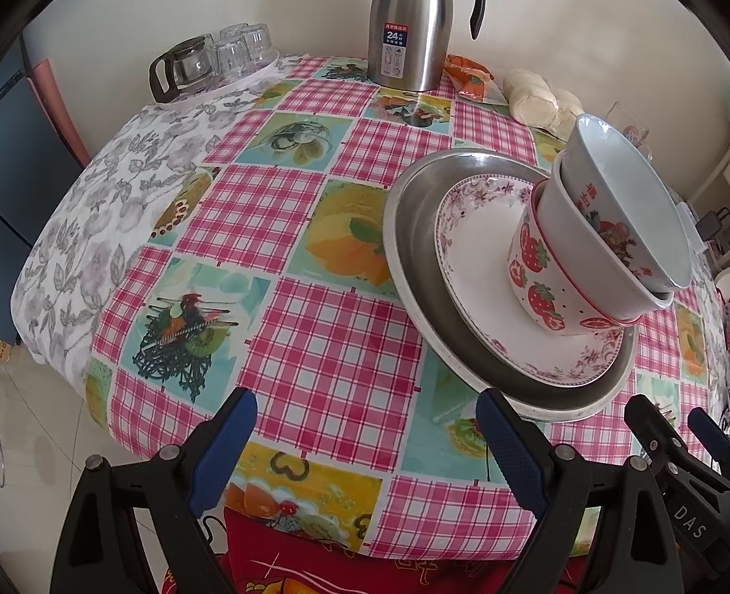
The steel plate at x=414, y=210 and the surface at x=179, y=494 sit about 195 mm from each other.
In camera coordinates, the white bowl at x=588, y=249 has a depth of 111 mm.
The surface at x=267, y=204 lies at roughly 272 mm from the camera.
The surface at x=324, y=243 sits 252 mm from the camera.
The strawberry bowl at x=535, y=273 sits 154 mm from the camera.
